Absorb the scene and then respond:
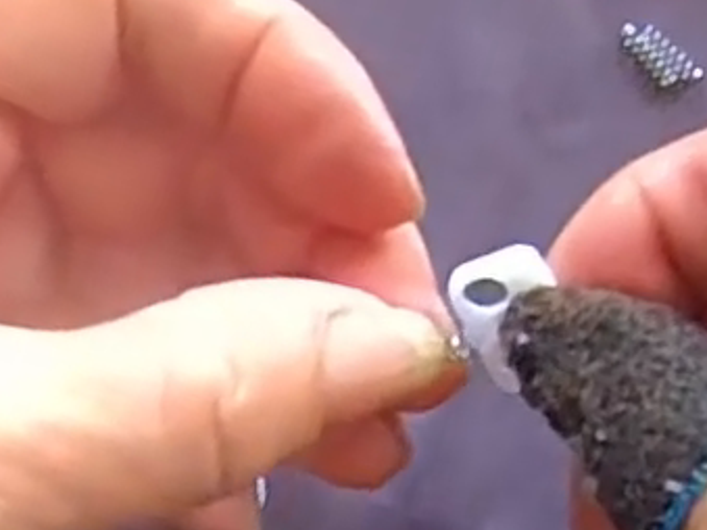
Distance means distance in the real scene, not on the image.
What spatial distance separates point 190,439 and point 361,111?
4.1cm

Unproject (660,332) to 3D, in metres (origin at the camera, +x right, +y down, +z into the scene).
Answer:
(0.033, 0.007, 0.131)

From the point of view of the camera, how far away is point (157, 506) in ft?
0.42

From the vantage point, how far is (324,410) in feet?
0.45

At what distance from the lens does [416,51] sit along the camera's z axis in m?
0.20

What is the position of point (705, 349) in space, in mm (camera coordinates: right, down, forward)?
(37, 9, 128)

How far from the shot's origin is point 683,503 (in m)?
0.12

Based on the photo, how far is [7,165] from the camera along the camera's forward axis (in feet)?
0.49

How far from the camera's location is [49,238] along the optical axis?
0.539 ft

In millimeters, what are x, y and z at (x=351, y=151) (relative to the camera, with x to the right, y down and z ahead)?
(0, -13, 143)

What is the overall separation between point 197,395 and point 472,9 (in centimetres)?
9.1

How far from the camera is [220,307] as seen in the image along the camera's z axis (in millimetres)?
133

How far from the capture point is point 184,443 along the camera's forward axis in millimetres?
128

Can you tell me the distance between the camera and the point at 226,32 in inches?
5.65

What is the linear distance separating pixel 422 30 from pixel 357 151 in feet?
0.19
